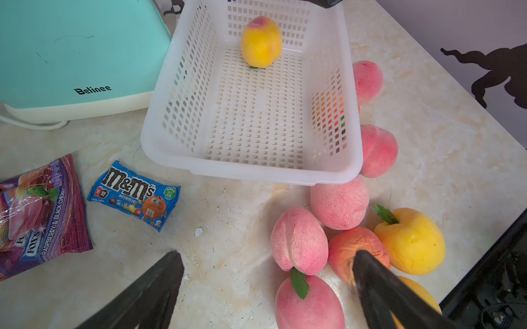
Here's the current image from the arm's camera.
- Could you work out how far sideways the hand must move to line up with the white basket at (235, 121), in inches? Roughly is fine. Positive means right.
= -2
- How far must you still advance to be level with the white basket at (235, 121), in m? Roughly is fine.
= 0.26
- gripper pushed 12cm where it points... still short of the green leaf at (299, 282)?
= Nope
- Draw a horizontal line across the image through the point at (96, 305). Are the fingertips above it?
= Yep
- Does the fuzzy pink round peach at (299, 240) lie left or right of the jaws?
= right
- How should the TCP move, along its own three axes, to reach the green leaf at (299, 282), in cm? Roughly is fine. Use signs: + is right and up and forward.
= [+4, -12, +6]
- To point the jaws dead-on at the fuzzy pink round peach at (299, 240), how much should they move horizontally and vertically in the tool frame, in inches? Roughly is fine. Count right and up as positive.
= [+2, -4]
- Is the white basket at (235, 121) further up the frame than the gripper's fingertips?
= Yep
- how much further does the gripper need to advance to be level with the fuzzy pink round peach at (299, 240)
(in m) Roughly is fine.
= 0.09
